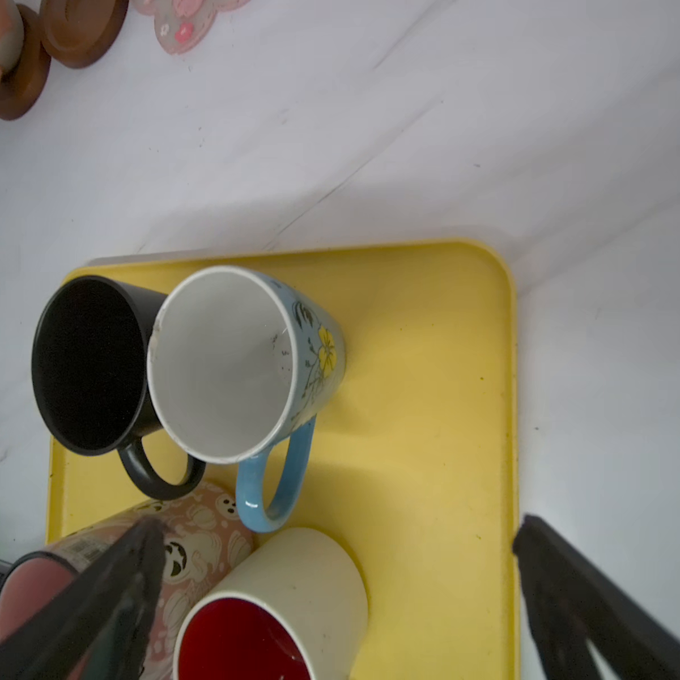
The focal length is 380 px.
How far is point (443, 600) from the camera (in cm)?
22.7
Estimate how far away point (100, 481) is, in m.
0.332
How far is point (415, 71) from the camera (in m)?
0.251
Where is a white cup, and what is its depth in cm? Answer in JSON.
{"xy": [280, 607], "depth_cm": 18.1}
